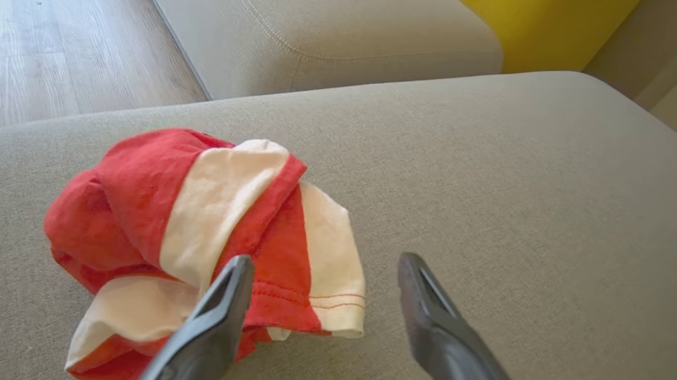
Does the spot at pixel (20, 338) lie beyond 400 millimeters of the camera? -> no
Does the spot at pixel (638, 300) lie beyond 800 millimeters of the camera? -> no
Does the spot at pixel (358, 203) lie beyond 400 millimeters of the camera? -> no
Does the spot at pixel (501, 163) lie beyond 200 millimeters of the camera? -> yes
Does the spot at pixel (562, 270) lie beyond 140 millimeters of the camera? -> yes
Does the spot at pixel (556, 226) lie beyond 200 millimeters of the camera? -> yes
